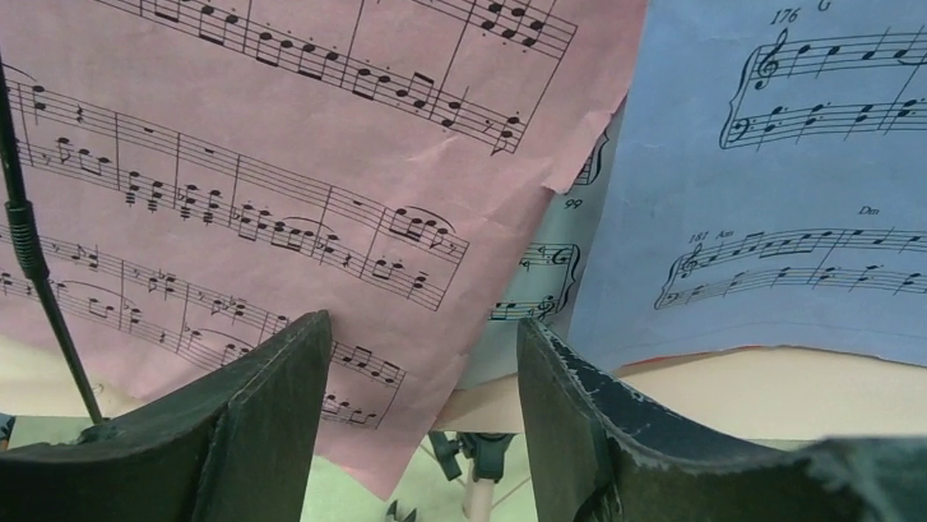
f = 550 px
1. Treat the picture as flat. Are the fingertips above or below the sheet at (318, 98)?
In the picture, the fingertips are below the sheet at (318, 98).
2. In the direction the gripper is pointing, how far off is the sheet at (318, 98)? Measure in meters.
0.018 m along the approach axis.
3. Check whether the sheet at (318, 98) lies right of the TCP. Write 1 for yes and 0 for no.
0
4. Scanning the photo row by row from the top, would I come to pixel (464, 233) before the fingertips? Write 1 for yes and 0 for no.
1.
